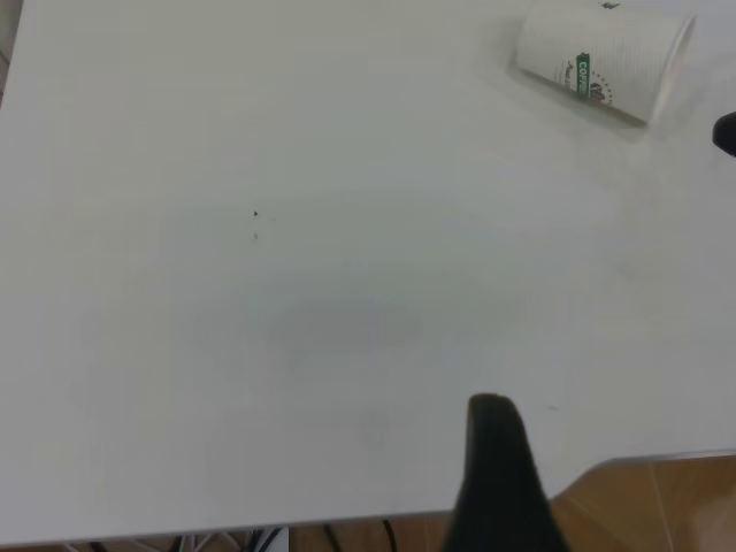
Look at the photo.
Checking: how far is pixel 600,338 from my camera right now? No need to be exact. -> Close to 20 inches.
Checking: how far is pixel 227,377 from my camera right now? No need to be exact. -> Close to 20 inches.
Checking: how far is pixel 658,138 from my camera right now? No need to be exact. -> Close to 23 inches.
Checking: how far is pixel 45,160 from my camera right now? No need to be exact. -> Close to 23 inches.
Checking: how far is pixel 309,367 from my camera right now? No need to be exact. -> Close to 20 inches.
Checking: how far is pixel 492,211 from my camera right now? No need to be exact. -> Close to 22 inches.
